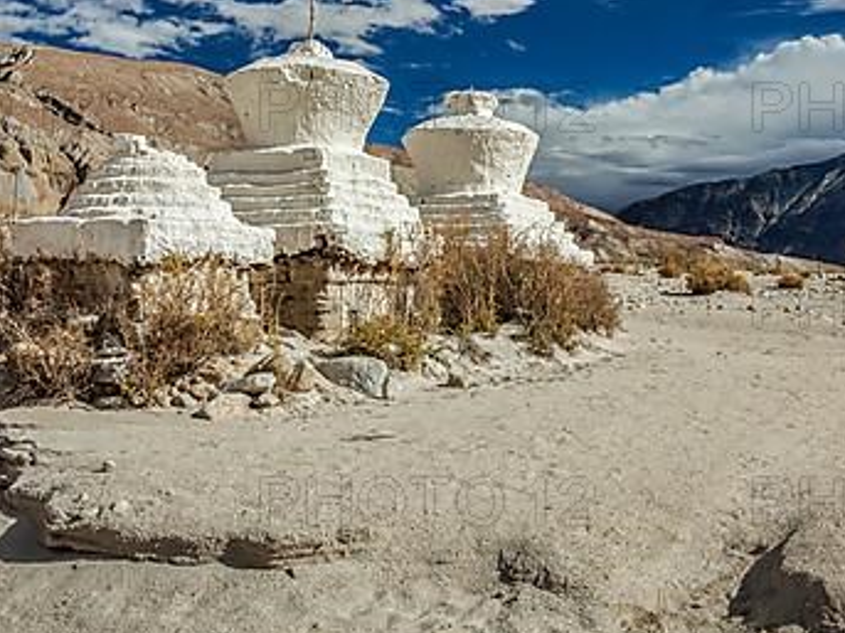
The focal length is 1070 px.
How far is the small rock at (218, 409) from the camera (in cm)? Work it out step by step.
Endpoints: (194, 411), (250, 402)
Real size ~ 37.0 cm
Size in pixels = sqrt((250 - 194)**2 + (411 - 402)**2) = 57 px
Distance = focal length * real size / size in pixels = 1070 * 37.0 / 57 = 694.6 cm
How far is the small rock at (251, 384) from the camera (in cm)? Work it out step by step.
Endpoints: (227, 390), (275, 377)
Real size ~ 34.6 cm
Size in pixels = sqrt((275 - 227)**2 + (390 - 377)**2) = 50 px
Distance = focal length * real size / size in pixels = 1070 * 34.6 / 50 = 740.4 cm
